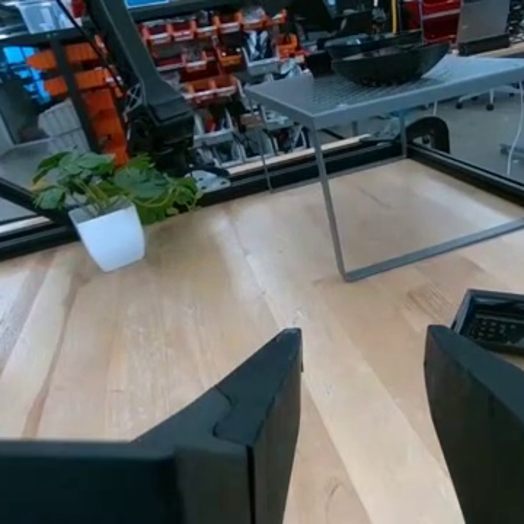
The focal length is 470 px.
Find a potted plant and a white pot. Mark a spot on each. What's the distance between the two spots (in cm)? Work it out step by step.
Potted plant: at (125, 197), depth: about 53.5 cm
White pot: at (109, 232), depth: about 53.0 cm
Offset in the image plane: about 4.3 cm
Depth offset = 53.5 - 53.0 = 0.5 cm
Total distance = sqrt(offset in the image plane^2 + depth offset^2) = sqrt(4.3^2 + 0.5^2) = 4.3 cm
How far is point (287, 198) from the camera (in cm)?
67.9
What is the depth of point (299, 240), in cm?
54.4
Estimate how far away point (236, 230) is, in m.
0.605
